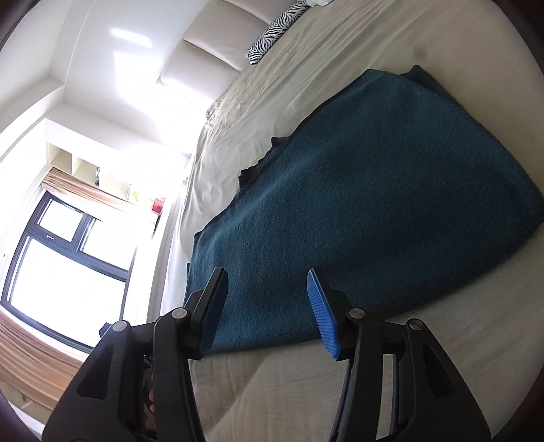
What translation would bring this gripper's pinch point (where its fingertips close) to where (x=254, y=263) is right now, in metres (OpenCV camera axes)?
(-0.019, 0.021, 0.132)

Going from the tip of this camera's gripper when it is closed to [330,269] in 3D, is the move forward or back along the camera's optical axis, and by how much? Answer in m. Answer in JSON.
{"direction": "forward", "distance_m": 0.037}

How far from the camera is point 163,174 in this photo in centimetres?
193.8

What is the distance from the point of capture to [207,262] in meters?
0.384

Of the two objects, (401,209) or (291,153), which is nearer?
(401,209)

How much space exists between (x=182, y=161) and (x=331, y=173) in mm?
2245

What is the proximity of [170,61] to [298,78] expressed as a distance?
1.566 metres

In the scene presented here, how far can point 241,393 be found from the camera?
0.187 m

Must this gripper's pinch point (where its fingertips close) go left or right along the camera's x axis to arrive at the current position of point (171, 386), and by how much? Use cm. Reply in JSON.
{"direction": "left", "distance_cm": 2.8}

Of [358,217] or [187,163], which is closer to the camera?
[358,217]

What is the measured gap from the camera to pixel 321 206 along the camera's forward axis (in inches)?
7.98

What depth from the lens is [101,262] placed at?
1.734 meters

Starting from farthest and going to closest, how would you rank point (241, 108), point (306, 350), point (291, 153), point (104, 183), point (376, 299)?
point (104, 183) → point (241, 108) → point (291, 153) → point (306, 350) → point (376, 299)

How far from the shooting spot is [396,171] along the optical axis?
14.2 cm

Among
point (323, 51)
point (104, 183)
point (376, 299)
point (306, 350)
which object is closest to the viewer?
point (376, 299)

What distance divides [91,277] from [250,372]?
92.90 inches

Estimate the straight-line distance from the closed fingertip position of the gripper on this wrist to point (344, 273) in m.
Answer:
0.063

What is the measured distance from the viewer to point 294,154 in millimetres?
279

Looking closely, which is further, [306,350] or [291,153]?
[291,153]

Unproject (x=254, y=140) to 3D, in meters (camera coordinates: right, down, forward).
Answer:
(-0.033, -0.180, 0.471)

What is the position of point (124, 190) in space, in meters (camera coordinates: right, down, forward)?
(-1.686, -0.320, 2.048)

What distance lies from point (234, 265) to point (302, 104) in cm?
30.2

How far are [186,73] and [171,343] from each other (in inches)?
75.72

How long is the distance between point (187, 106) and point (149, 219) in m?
1.325

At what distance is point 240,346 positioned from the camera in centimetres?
21.5

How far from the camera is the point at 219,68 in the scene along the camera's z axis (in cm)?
136.5

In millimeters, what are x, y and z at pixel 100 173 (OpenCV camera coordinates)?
(-1906, -496, 1805)
